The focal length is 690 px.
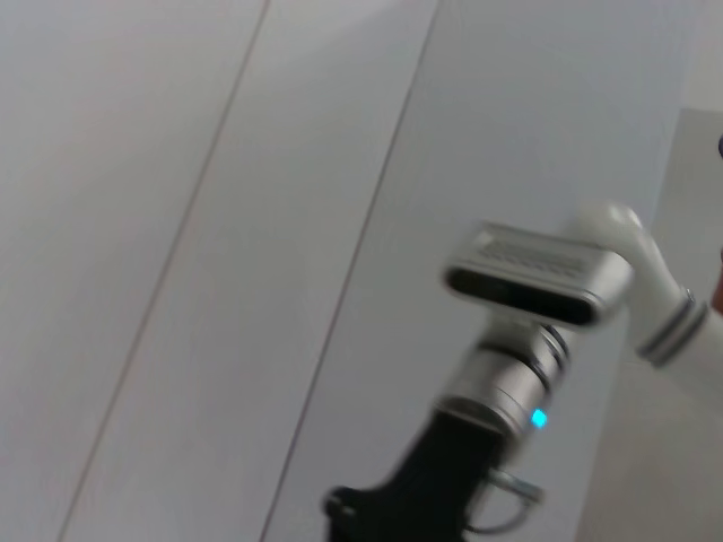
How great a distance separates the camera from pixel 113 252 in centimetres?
55.3

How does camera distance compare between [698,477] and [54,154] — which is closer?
[54,154]

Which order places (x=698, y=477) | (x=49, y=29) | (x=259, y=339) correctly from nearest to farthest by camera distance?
(x=49, y=29)
(x=259, y=339)
(x=698, y=477)

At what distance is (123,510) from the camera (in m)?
0.621

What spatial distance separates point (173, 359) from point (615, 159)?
0.639m

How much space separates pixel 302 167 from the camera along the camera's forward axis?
780 mm

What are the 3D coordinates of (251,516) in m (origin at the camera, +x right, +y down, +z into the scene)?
(-0.123, 0.292, 0.831)

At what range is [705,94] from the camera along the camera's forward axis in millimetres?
1880

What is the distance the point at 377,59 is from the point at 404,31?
3.15 inches

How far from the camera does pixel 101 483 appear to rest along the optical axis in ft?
1.933

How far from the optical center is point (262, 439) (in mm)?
819

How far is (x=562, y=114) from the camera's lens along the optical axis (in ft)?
3.130

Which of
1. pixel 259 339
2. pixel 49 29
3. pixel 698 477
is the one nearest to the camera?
pixel 49 29

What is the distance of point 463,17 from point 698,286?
1.085m

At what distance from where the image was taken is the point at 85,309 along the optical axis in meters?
0.538

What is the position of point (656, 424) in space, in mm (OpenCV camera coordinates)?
(712, 353, 1633)

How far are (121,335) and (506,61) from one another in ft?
2.220

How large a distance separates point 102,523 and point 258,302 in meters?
0.264

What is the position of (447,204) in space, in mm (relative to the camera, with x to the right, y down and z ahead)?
(128, -95, 941)

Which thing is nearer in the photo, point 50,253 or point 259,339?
point 50,253

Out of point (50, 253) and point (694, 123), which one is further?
point (694, 123)

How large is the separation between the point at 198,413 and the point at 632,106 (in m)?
0.699

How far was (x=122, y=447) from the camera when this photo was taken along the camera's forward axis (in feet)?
1.981
